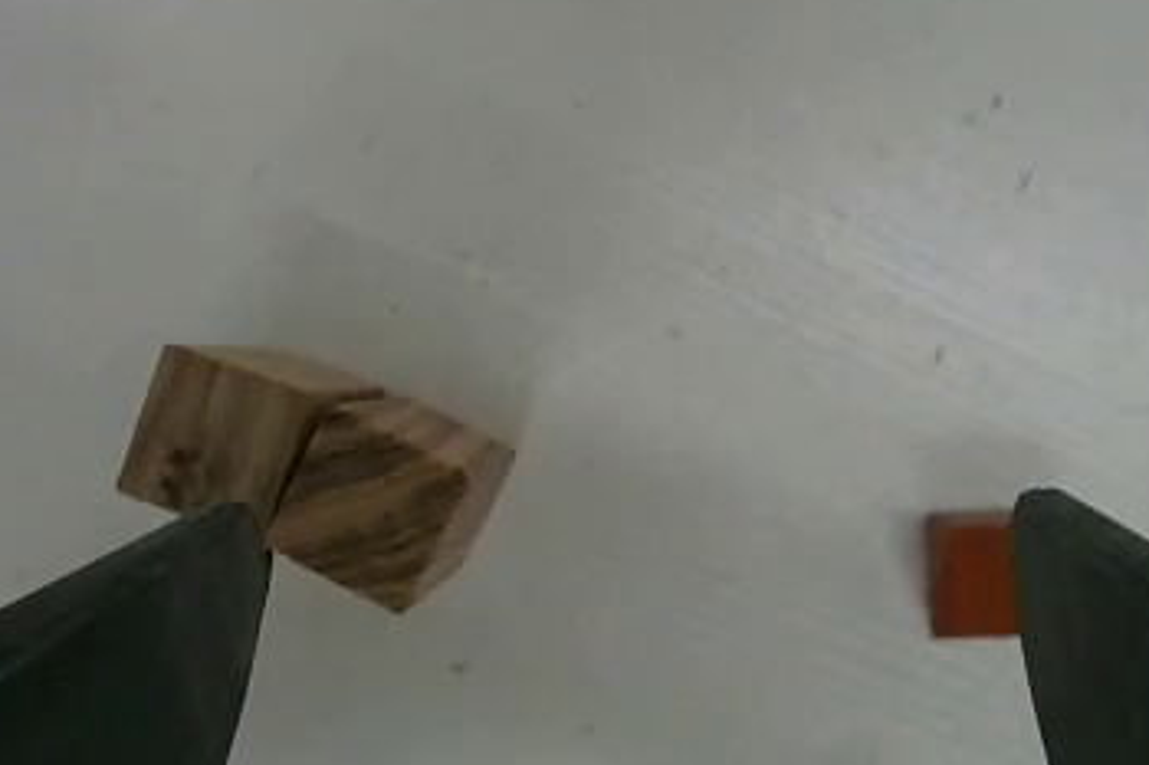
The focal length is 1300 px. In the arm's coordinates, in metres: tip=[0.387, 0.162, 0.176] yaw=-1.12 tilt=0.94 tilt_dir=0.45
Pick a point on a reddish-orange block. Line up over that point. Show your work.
Reddish-orange block: pixel (970, 543)
Going straight down, the gripper lands at: (664, 485)
Gap right in the picture ≈ 0.065 m
Gap up in the picture ≈ -0.013 m
Picture right, in the arm's axes = (cos(yaw), sin(yaw)) = (cos(-1.12), sin(-1.12)) = (0.436, -0.900)
Picture up, in the arm's axes = (-sin(yaw), cos(yaw)) = (0.900, 0.436)
Move = gap right · picture right + gap up · picture up = 0.065 · (0.436, -0.900) + (-0.013) · (0.900, 0.436) = (0.017, -0.064) m
New position = tip + move = (0.387, 0.162) + (0.017, -0.064) = (0.404, 0.098) m
Length of the move = √(0.017² + (-0.064)²) = 0.066 m
Lined up before moving (within 0.02 m)? 0.066 ≥ 0.02, so no
